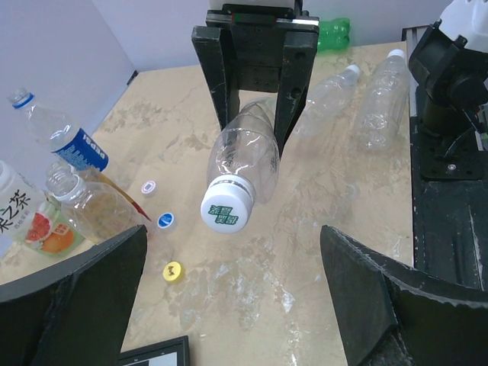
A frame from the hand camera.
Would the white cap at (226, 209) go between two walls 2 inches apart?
yep
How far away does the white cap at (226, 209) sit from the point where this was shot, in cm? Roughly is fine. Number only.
17
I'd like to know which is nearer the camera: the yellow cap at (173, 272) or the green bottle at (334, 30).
yellow cap
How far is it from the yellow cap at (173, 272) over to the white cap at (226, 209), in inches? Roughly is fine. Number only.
11
